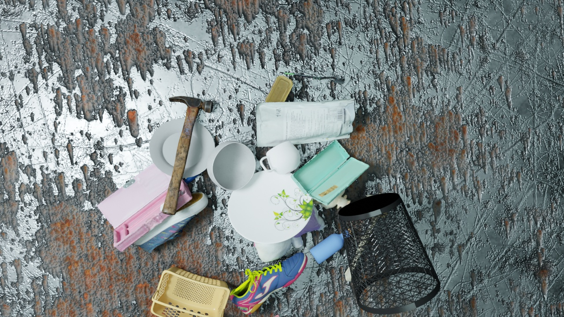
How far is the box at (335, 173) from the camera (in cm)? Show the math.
Edges: (304, 193), (347, 152)
Physical size parallel to the image plane ≈ 16.2 cm
Apparent size = √((347 - 304)² + (193 - 152)²) = 59 px
Focal length ≈ 400 px
Depth = focal length × physical size / apparent size = 400 × 16.2 / 59 = 109.8 cm
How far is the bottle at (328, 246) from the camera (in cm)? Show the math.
Edges: (313, 257), (343, 236)
Physical size parallel to the image plane ≈ 10.4 cm
Apparent size = √((343 - 313)² + (257 - 236)²) = 37 px
Depth = focal length × physical size / apparent size = 400 × 10.4 / 37 = 112.4 cm
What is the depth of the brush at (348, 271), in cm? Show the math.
Edges: (378, 209), (347, 282)
Physical size parallel to the image plane ≈ 22.7 cm
Apparent size = √((378 - 347)² + (282 - 209)²) = 79 px
Depth = focal length × physical size / apparent size = 400 × 22.7 / 79 = 114.9 cm
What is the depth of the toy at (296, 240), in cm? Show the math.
Edges: (259, 257), (322, 218)
Physical size parallel to the image plane ≈ 20.7 cm
Apparent size = √((322 - 259)² + (257 - 218)²) = 74 px
Depth = focal length × physical size / apparent size = 400 × 20.7 / 74 = 111.9 cm
